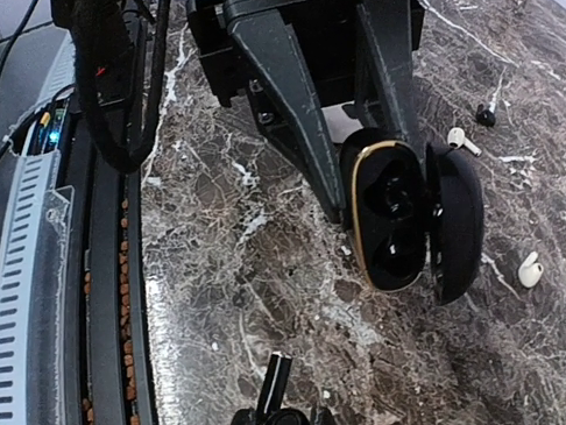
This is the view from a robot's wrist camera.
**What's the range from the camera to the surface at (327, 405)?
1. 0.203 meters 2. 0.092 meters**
1. 0.203 meters

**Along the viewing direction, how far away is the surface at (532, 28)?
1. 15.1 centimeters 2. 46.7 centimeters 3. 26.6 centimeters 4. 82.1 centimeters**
2. 46.7 centimeters

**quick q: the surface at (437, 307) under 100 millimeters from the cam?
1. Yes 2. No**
2. No

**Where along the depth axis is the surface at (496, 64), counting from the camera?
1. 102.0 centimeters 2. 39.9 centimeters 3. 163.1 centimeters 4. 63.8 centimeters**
2. 39.9 centimeters

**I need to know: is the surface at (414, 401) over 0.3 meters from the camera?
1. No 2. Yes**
1. No

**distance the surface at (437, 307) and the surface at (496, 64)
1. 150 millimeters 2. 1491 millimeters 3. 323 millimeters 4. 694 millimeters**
3. 323 millimeters

